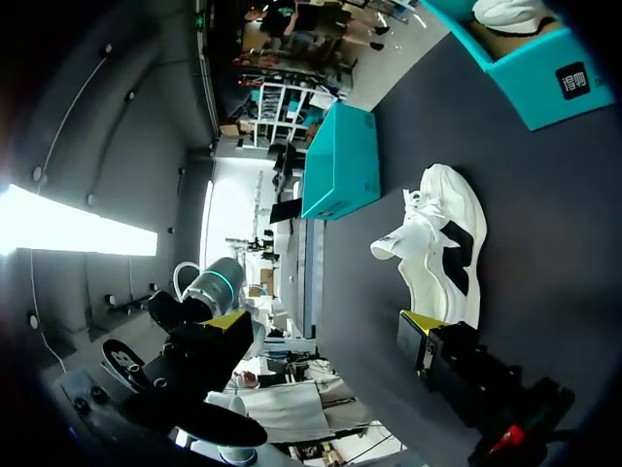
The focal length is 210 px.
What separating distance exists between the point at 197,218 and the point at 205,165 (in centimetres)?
133.1

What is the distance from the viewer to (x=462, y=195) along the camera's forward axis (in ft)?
0.819

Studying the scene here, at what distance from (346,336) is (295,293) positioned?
38.62 inches

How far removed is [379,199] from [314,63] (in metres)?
3.387

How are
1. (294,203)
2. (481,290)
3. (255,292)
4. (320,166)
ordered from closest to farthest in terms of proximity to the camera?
(481,290), (320,166), (294,203), (255,292)

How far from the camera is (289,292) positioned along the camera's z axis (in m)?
1.983

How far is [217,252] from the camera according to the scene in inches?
164.29

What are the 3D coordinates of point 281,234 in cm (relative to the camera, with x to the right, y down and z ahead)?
(-47.3, -4.8, 212.0)

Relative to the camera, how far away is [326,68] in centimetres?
248.5

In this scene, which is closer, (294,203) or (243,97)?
(294,203)

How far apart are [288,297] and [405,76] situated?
202.5 cm

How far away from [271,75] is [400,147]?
3088mm

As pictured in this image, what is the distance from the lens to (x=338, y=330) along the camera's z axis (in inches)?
29.86

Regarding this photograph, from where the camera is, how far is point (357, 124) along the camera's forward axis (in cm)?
53.8

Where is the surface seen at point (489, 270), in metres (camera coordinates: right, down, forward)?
(0.243, 0.047, 0.231)

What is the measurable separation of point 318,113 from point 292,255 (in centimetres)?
293.1

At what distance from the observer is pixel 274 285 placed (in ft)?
14.226

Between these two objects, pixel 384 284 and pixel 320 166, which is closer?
pixel 384 284

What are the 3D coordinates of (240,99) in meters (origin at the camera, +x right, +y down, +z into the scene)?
(-1.405, -2.289, 2.561)

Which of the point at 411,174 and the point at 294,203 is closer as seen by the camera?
the point at 411,174

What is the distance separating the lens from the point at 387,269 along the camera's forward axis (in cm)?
49.7

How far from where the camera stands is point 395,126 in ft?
1.535

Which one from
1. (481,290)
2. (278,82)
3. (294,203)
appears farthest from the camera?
(278,82)
